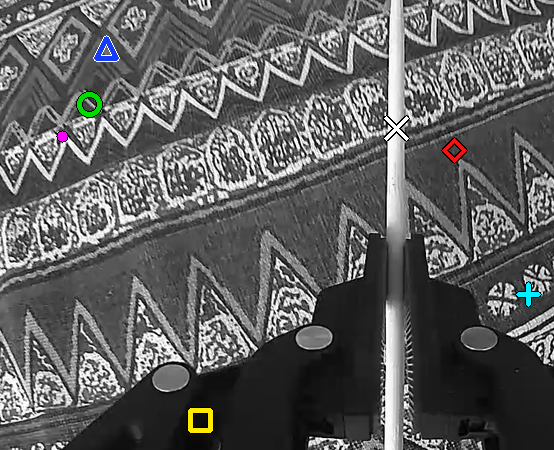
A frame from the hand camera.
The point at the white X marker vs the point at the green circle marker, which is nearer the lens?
point at the white X marker
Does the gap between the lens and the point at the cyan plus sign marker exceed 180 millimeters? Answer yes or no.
no
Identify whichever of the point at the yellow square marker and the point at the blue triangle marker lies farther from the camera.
point at the blue triangle marker
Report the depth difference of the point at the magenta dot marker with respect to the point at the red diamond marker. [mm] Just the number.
24
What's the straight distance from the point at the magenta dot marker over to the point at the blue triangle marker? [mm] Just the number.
46
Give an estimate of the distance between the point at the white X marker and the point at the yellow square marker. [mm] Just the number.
100
